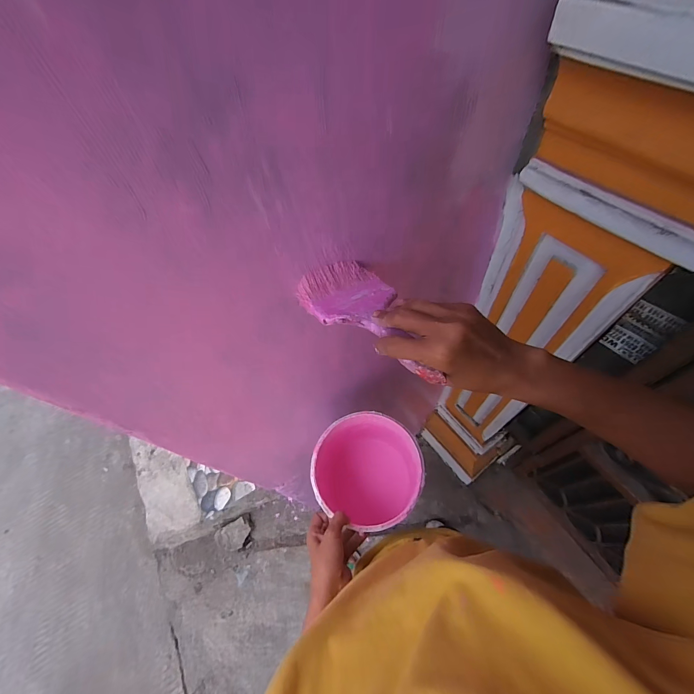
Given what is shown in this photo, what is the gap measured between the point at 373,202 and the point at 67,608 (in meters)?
1.872

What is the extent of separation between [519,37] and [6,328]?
488 millimetres

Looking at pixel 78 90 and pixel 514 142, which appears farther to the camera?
pixel 514 142

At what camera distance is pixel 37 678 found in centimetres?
117.8

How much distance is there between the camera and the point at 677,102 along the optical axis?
0.278m

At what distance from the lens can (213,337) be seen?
35.1 cm

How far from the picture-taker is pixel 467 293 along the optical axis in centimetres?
67.9

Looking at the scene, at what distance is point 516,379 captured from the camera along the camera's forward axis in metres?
0.276

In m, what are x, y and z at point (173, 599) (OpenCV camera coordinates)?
(-0.670, 0.979, 1.257)

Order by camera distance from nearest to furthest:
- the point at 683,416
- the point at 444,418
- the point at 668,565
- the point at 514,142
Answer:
the point at 668,565, the point at 683,416, the point at 514,142, the point at 444,418

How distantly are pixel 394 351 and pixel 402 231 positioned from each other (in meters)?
0.207

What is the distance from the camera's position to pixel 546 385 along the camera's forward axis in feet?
0.892

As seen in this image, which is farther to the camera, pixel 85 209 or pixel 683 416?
pixel 683 416

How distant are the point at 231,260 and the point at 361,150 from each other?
0.154 metres

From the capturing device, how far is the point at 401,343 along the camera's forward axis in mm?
274

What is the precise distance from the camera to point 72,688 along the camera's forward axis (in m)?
1.158

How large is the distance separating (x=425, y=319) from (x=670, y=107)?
0.288 m

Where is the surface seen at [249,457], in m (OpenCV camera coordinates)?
(-0.189, 0.215, 0.630)

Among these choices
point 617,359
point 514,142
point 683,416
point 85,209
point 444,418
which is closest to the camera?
point 85,209

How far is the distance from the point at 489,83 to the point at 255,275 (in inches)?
11.91

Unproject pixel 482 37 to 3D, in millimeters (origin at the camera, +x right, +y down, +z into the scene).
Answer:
(117, -268, 281)

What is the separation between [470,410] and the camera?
43.36 inches
